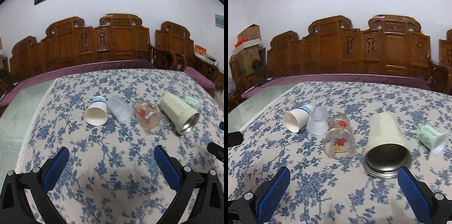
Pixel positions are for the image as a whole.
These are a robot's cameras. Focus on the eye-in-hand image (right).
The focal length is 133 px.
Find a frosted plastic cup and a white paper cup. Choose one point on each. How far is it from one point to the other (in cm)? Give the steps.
Frosted plastic cup: at (318, 122), depth ~ 35.8 cm
White paper cup: at (297, 120), depth ~ 35.1 cm
Gap in the image plane ~ 6.0 cm
Depth gap = 35.8 - 35.1 = 0.7 cm
Distance = sqrt(gap in the image plane**2 + depth gap**2) = sqrt(6.0**2 + 0.7**2) = 6.0 cm
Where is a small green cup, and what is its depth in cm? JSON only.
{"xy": [432, 137], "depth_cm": 25.3}
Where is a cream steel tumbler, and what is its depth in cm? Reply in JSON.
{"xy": [385, 144], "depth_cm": 19.6}
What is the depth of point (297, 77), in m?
1.37
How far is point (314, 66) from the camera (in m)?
1.38
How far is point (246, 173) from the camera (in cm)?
26.9
